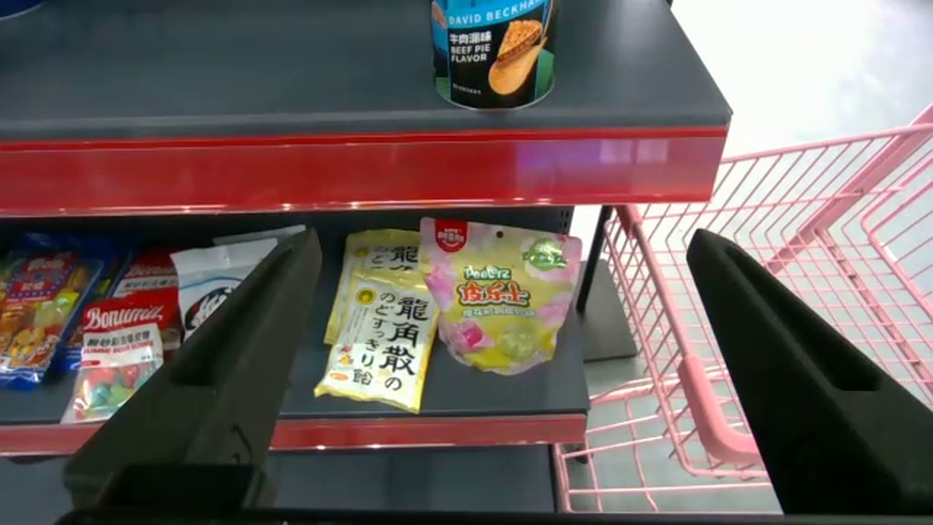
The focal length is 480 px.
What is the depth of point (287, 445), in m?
0.60
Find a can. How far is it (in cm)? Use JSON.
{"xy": [493, 35], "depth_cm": 22.4}
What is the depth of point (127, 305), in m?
0.64
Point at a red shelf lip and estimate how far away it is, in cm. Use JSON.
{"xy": [302, 435], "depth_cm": 59.5}
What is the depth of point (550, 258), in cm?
51.5
